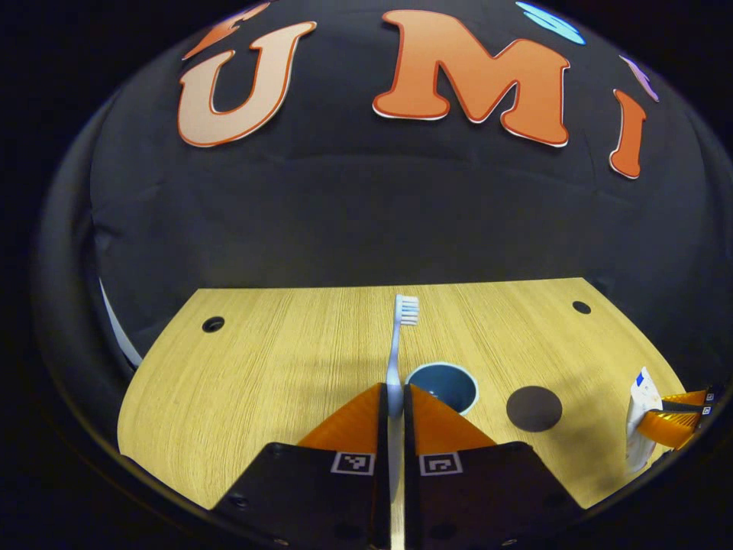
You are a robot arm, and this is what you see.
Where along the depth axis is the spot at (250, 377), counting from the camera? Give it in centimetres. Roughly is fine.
Roughly 33 centimetres from the viewpoint.
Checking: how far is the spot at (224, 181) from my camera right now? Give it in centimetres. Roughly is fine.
Around 39 centimetres.
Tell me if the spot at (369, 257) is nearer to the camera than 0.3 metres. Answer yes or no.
No.
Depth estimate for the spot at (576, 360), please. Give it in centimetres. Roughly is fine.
It's about 29 centimetres away.
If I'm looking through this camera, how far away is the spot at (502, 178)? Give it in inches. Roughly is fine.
I'd say 15 inches.
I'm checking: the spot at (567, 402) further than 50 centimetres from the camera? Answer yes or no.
No.
